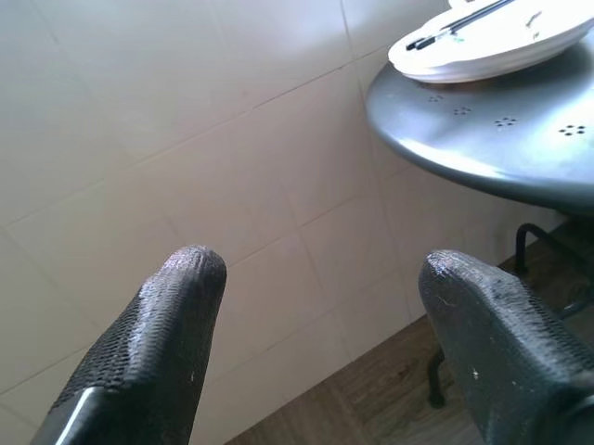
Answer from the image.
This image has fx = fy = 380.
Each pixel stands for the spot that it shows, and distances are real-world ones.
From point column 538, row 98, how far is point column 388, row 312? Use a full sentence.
Taking depth into account, point column 538, row 98 and point column 388, row 312 are 73.8 cm apart.
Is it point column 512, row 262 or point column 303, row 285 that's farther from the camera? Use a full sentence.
For point column 512, row 262 versus point column 303, row 285, the deeper object is point column 512, row 262.
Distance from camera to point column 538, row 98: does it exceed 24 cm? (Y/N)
Y
